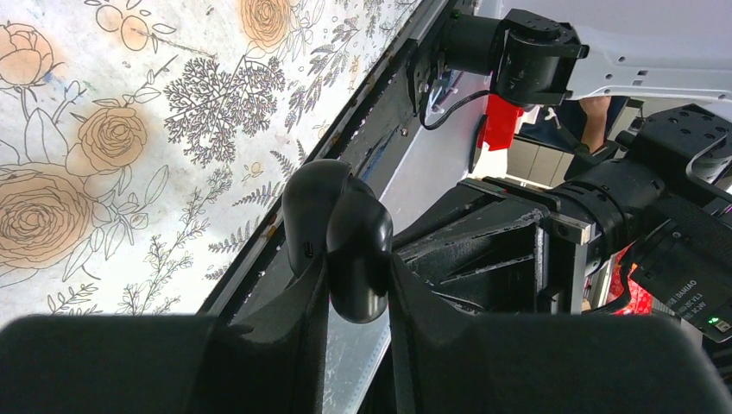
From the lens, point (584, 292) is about 228 mm away.
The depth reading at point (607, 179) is 237 mm.
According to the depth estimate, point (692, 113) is 266 mm from the camera.
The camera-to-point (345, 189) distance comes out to 134 mm.
